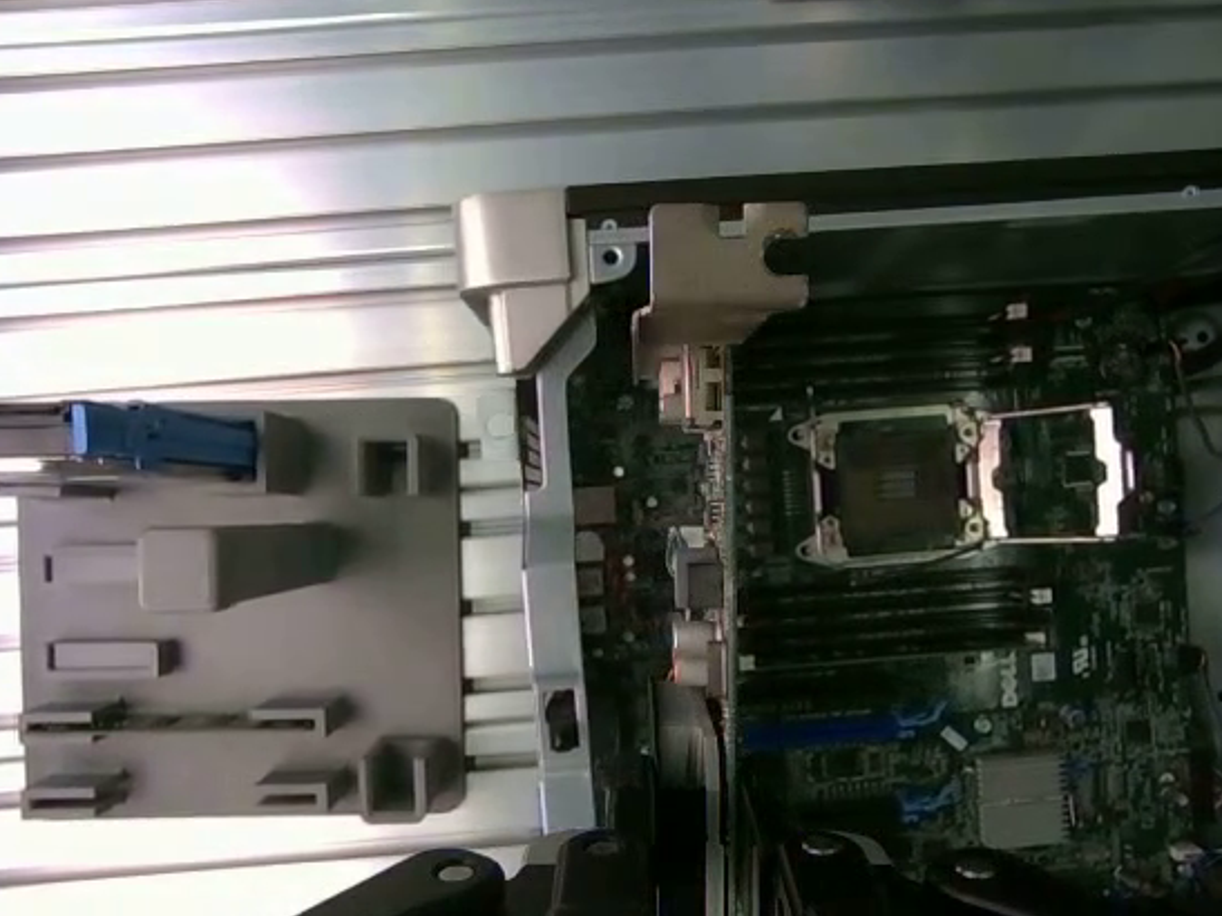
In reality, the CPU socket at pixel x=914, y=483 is 69 mm wide.
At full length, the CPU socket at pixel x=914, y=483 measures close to 139 mm.
